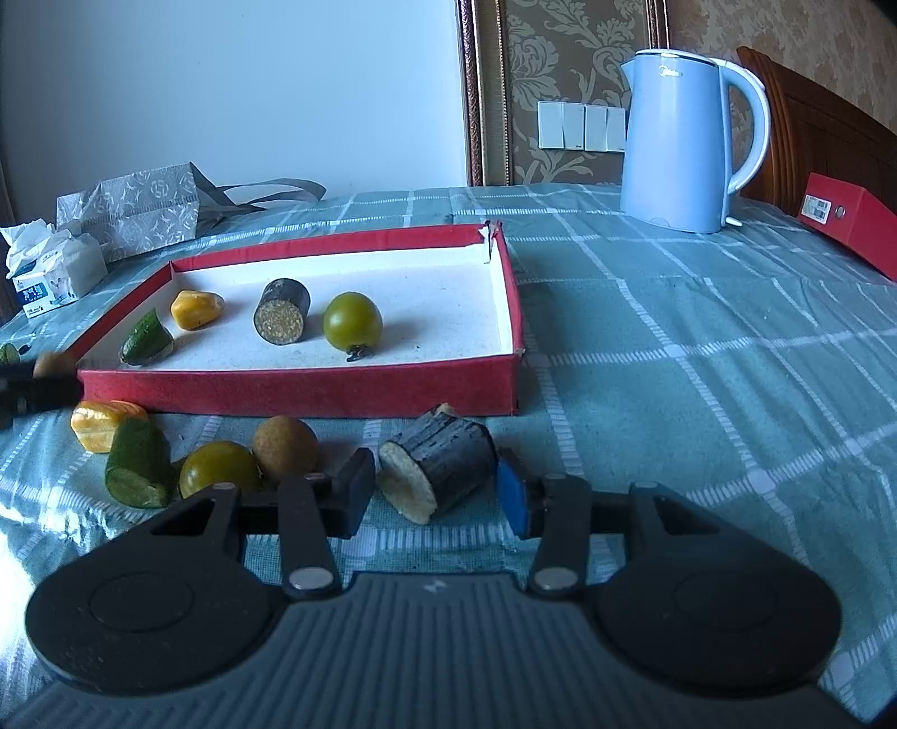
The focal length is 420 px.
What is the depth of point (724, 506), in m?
0.136
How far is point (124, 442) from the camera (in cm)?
15.1
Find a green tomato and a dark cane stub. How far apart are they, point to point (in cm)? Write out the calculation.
Green tomato: at (220, 469), depth ≈ 14.1 cm
Dark cane stub: at (440, 467), depth ≈ 12.6 cm
Difference across the image ≈ 8.5 cm
Depth difference = 14.1 - 12.6 = 1.5 cm
Distance = sqrt(difference across the image^2 + depth difference^2) = sqrt(8.5^2 + 1.5^2) = 8.6 cm
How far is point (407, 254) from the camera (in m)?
0.340
